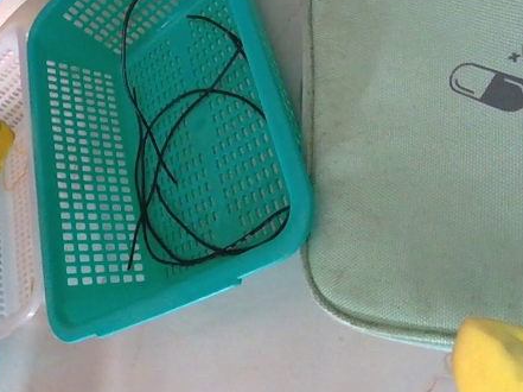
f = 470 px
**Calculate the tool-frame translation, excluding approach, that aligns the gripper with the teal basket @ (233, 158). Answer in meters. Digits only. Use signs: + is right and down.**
(0.011, 0.109)

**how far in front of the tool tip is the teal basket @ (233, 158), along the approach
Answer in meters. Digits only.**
0.321

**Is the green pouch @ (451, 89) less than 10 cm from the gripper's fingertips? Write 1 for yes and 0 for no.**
0

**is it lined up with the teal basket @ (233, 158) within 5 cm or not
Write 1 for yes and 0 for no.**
0

